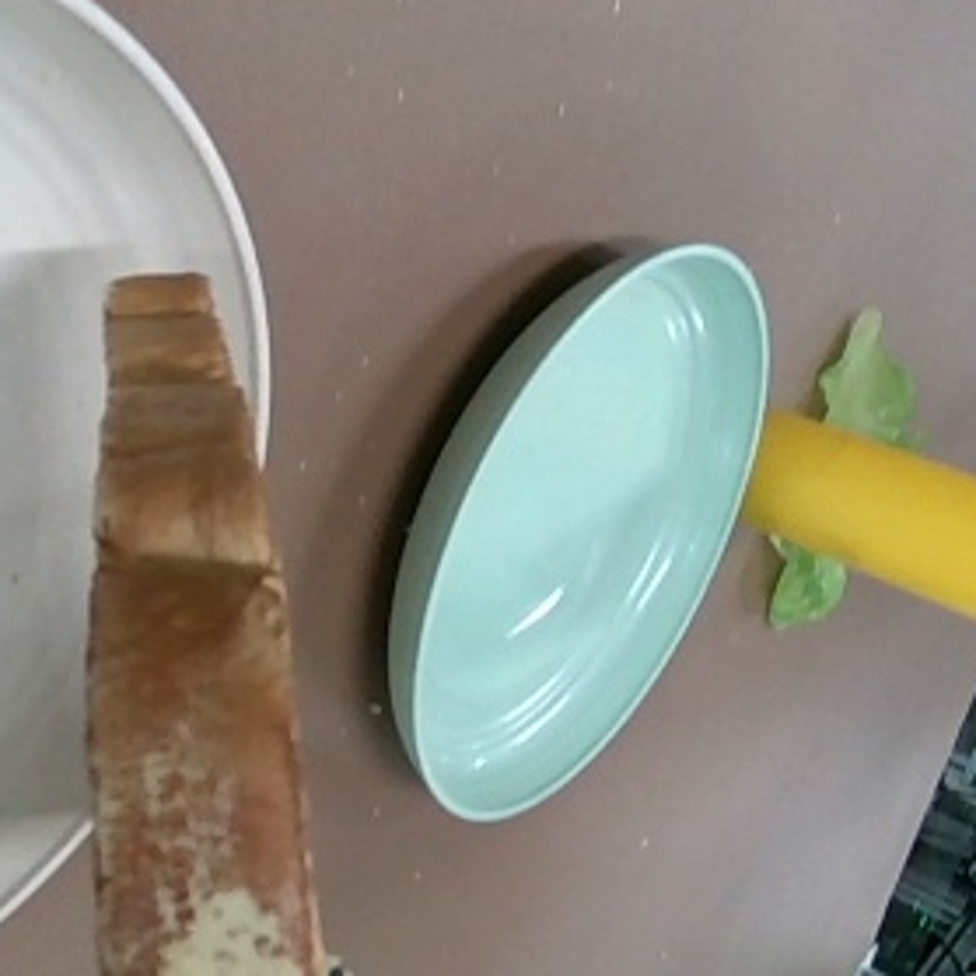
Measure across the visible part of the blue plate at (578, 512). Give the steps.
Physical size ≈ 19.4 cm
Opposite edges: (438, 791), (709, 249)
Size in the image = √((709 − 438)² + (791 − 249)²) = 606 px
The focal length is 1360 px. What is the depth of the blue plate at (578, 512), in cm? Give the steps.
Distance from the camera = focal length × physical size ÷ size in the image = 1360 × 19.4 ÷ 606 = 43.5 cm
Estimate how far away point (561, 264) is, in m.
0.412
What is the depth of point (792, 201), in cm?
53.0
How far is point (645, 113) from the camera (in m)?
0.416
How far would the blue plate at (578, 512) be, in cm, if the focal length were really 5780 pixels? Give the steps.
Distance from the camera = focal length × physical size ÷ size in the image = 5780 × 19.4 ÷ 606 = 185.0 cm
